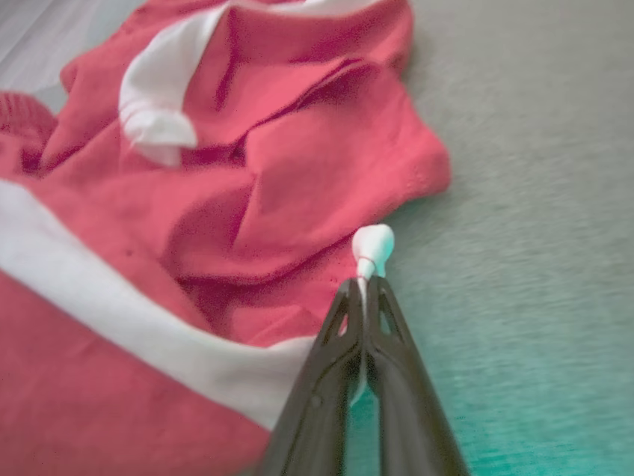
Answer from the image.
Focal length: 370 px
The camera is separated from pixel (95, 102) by 18.6 cm.
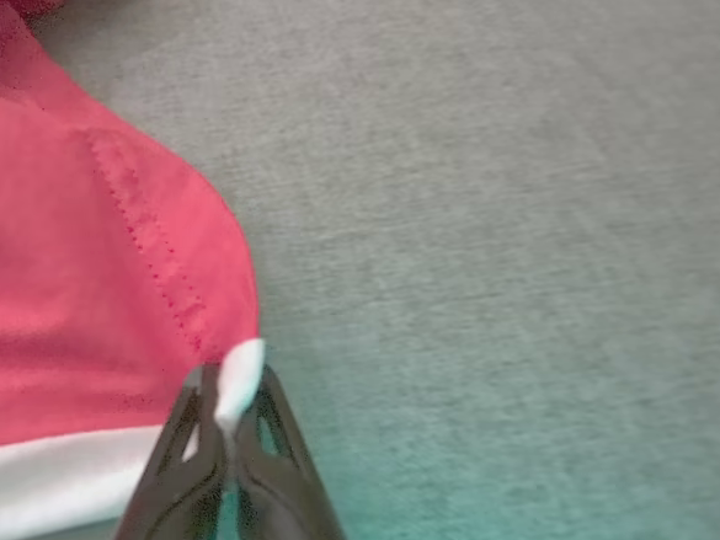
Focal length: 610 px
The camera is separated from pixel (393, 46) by 16.9 cm.
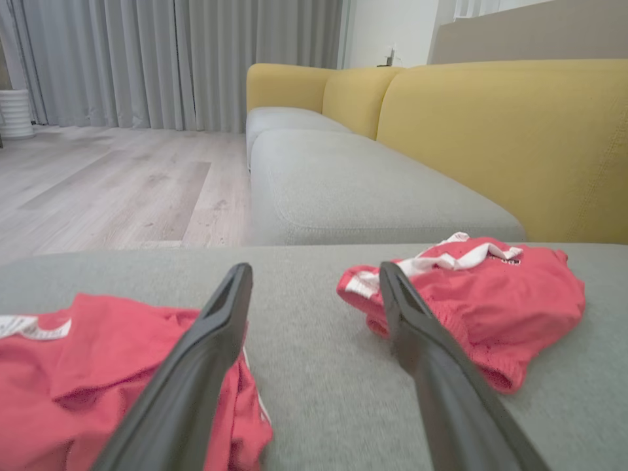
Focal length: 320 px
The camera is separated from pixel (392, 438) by 18.1 cm.
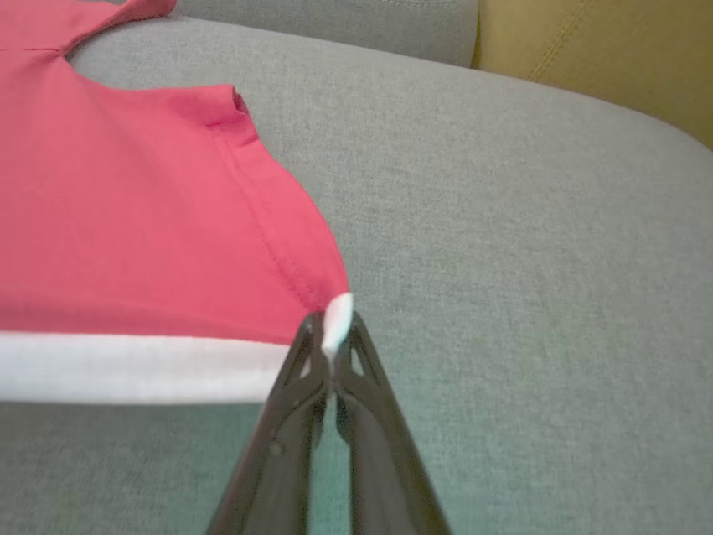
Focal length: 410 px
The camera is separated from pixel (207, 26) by 25.1 cm.
